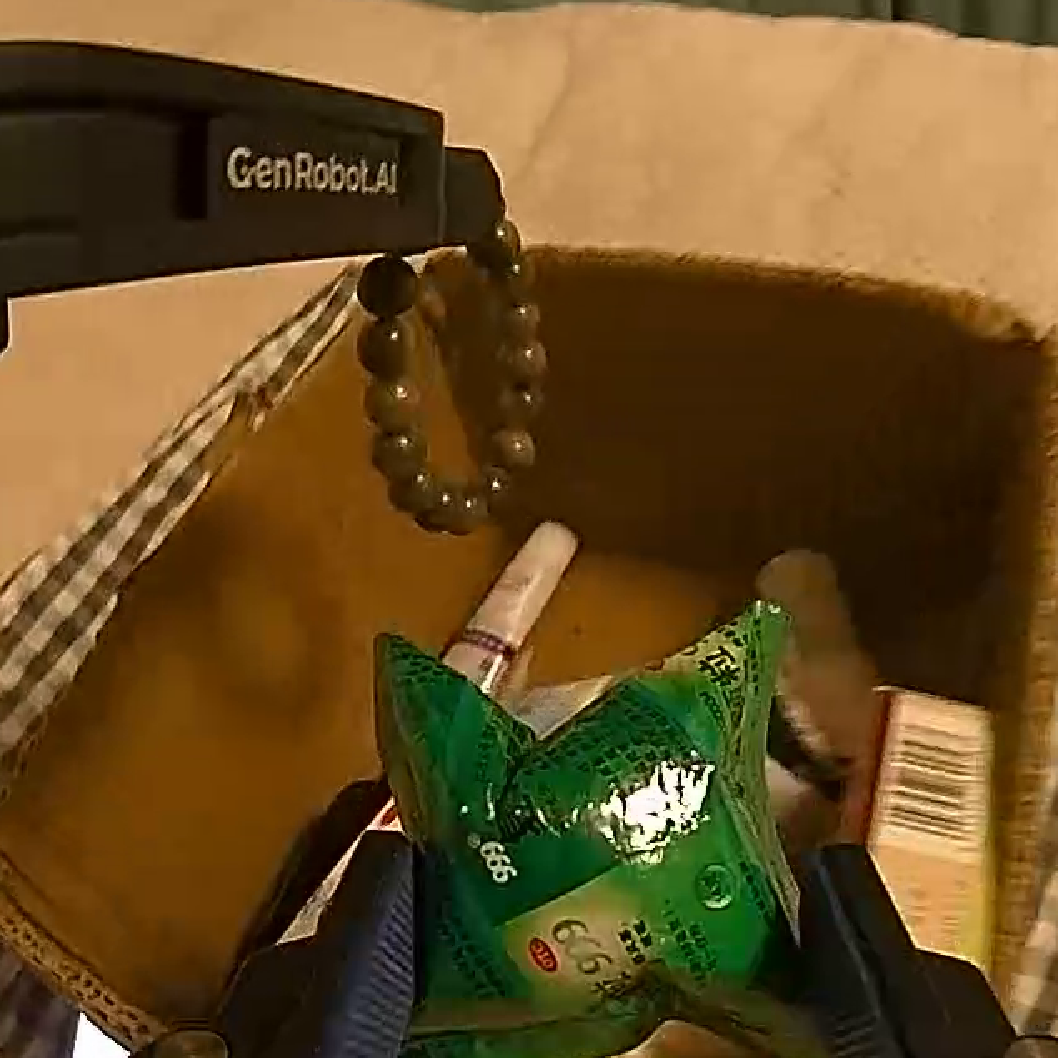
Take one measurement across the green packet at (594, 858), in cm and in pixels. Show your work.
Real size ≈ 4.0 cm
Opposite edges: (428, 872), (778, 843)
Size in the image = √((778 − 428)² + (872 − 843)²) = 351 px
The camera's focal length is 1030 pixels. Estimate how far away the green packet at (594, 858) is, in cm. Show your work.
Distance = focal length × real size ÷ size in the image = 1030 × 4.0 ÷ 351 = 11.7 cm
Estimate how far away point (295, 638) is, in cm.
32.6
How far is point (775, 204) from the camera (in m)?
0.514
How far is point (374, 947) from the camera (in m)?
0.091
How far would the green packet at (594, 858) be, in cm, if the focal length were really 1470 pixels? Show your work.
Distance = focal length × real size ÷ size in the image = 1470 × 4.0 ÷ 351 = 16.8 cm
